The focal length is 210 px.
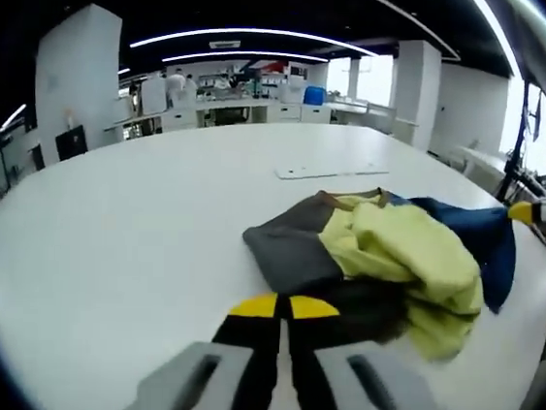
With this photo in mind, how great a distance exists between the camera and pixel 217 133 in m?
0.764

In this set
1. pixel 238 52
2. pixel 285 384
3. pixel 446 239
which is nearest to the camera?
pixel 285 384

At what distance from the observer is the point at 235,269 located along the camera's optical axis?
21.4 cm

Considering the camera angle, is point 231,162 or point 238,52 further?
point 238,52

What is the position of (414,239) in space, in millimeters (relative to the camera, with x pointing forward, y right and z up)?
(147, 125, -30)

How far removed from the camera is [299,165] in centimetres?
47.3

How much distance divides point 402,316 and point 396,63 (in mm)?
6086

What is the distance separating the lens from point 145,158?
0.533 metres

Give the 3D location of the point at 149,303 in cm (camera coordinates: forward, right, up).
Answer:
(16.4, -12.7, -10.0)

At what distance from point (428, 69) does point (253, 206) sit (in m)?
4.890

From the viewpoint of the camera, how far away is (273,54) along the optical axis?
560.3 cm

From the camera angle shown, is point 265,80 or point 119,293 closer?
point 119,293

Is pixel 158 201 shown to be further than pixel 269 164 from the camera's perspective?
No

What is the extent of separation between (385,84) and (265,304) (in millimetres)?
6145

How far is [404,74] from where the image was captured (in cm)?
308.6

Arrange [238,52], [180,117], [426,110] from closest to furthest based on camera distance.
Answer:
[180,117], [426,110], [238,52]

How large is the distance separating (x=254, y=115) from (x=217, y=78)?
371.6 cm

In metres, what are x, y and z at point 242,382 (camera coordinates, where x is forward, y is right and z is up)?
(0.045, -0.010, -0.054)

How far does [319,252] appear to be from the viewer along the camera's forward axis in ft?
0.565

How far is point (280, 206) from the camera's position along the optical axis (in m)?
0.322

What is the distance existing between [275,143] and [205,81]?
5.994 meters

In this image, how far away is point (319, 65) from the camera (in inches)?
237.31

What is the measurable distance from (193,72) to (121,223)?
284.01 inches
